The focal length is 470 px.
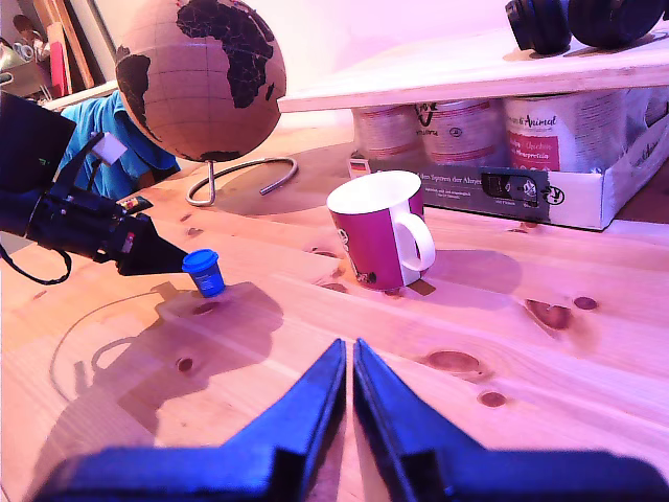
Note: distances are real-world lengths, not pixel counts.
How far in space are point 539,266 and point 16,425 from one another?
1.511 ft

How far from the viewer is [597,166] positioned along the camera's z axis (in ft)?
1.332

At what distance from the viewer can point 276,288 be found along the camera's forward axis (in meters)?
0.484

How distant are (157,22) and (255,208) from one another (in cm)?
27.5

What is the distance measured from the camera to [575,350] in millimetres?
313

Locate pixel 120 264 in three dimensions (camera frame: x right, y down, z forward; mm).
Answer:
(-211, 13, 458)

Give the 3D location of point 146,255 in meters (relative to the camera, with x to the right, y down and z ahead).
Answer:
(-0.194, 0.005, 0.479)

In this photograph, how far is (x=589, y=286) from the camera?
0.363m

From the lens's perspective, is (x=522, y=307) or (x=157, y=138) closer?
(x=522, y=307)

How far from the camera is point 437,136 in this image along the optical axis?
496 millimetres

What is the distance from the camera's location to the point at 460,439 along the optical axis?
82 millimetres

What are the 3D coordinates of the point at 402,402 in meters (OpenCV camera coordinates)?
(0.012, 0.030, 0.094)

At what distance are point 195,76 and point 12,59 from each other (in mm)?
1613

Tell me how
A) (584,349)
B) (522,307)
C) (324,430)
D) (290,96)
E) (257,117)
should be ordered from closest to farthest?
(324,430) → (584,349) → (522,307) → (290,96) → (257,117)

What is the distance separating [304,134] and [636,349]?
808 mm

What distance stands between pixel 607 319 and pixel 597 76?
0.585 ft

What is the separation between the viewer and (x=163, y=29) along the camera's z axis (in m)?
0.630

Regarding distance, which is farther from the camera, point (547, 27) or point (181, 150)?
point (181, 150)

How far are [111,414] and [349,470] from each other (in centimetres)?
21.3

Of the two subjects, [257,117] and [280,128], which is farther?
[280,128]

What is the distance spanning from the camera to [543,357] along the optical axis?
0.315 meters

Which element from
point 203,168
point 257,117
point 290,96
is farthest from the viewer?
point 203,168

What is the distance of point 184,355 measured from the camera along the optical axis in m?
0.423
